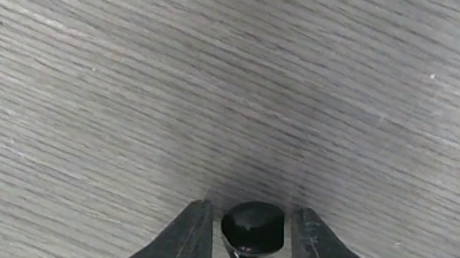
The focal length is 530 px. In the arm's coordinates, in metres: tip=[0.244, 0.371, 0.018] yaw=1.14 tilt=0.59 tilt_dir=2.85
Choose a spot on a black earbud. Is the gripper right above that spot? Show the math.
Black earbud: at (252, 226)
Spot straight below the gripper: (249, 218)
Error right in the picture ≈ 0.001 m
Error up in the picture ≈ -0.002 m
Picture right, in the arm's axes = (cos(yaw), sin(yaw)) = (cos(1.14), sin(1.14)) = (0.418, 0.909)
Picture up, in the arm's axes = (-sin(yaw), cos(yaw)) = (-0.909, 0.418)
Move = error right * picture right + error up * picture up = 0.001 * (0.418, 0.909) + (-0.002) * (-0.909, 0.418) = (0.002, 0.000) m
New position = tip + move = (0.244, 0.371) + (0.002, 0.000) = (0.246, 0.371) m
Length of the move = sqrt(0.002^2 + 0.000^2) = 0.002 m
Lined up (within 0.02 m)? 0.002 < 0.02, so yes
